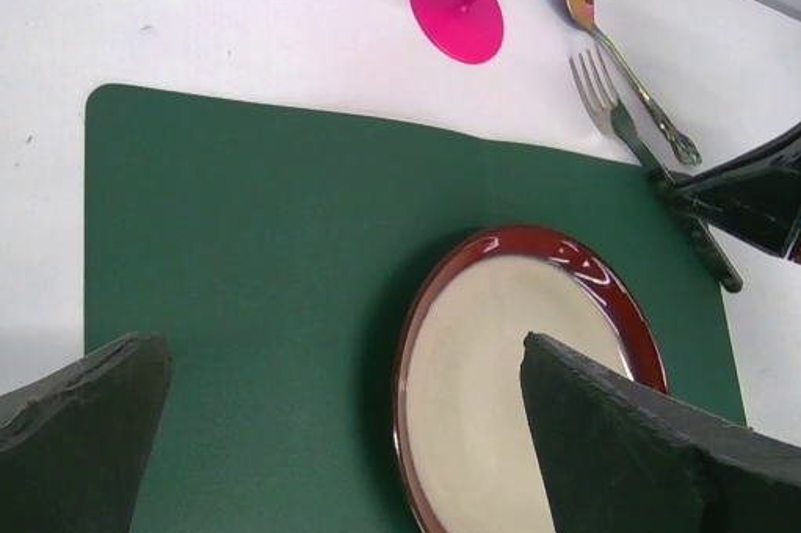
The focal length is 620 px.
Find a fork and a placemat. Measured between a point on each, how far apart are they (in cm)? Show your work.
Fork: at (598, 93), depth ≈ 44.1 cm
Placemat: at (264, 235), depth ≈ 29.0 cm
Gap in the image plane ≈ 24.9 cm
Depth gap = 44.1 - 29.0 = 15.1 cm
Total distance = √(gap in the image plane² + depth gap²) = √(24.9² + 15.1²) = 29.1 cm
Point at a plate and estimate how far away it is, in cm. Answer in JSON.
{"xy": [518, 281], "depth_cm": 34.8}
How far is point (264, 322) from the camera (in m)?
0.281
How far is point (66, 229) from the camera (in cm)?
24.9
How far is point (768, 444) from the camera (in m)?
0.082
